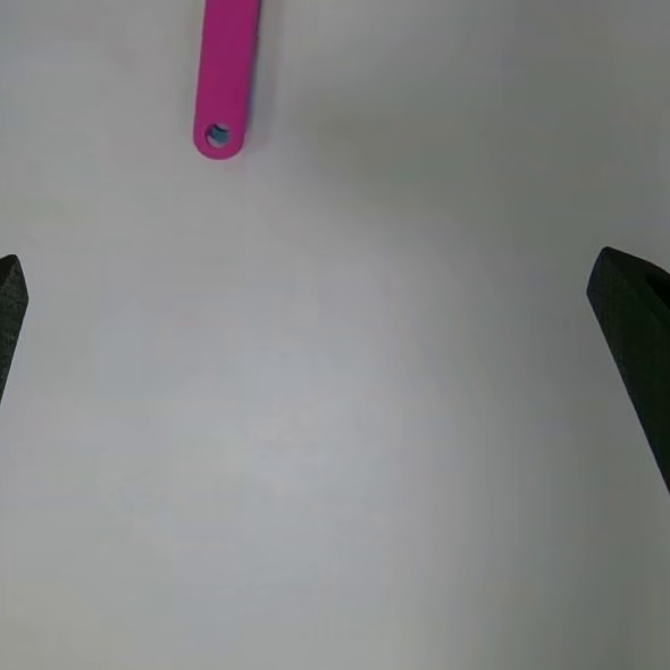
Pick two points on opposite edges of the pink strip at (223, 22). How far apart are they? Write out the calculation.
Actual size ≈ 2.1 cm
Endpoints: (203, 21), (257, 26)
Size in pixels = sqrt((257 - 203)^2 + (26 - 21)^2) = 54 px
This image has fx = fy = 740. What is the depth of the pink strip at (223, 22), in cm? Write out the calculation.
Distance = focal length * actual size / size in pixels = 740 * 2.1 / 54 = 28.8 cm
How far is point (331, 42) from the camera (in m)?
0.281
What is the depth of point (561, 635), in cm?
28.7
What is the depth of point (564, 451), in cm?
28.0
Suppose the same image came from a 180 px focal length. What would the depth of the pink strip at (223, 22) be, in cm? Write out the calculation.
Distance = focal length * actual size / size in pixels = 180 * 2.1 / 54 = 7.0 cm
